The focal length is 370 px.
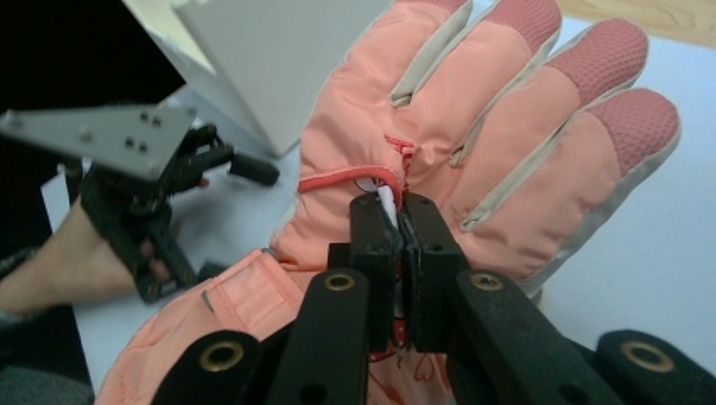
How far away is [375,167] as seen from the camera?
96mm

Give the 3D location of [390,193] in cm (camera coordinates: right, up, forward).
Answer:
(0.9, 0.2, 9.6)

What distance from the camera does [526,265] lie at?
88mm

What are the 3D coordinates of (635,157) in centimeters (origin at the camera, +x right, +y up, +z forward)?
(6.1, 1.0, 8.0)

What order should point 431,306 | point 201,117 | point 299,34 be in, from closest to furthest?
point 431,306 → point 299,34 → point 201,117

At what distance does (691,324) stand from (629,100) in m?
0.18

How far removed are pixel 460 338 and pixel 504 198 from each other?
38mm

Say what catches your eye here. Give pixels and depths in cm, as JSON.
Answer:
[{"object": "white box", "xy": [279, 58], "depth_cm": 28.5}]

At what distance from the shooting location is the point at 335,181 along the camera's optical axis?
3.92 inches

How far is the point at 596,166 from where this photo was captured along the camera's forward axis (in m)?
0.08

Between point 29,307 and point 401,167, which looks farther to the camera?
point 29,307

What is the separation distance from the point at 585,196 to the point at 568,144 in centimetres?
1.3

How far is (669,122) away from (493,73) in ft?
0.13

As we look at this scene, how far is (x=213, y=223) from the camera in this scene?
32.4 cm

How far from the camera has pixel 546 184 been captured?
0.09 metres

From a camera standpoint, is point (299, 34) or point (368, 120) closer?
point (368, 120)

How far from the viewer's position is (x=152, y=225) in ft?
0.81

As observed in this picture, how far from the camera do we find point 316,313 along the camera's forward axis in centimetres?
6.0
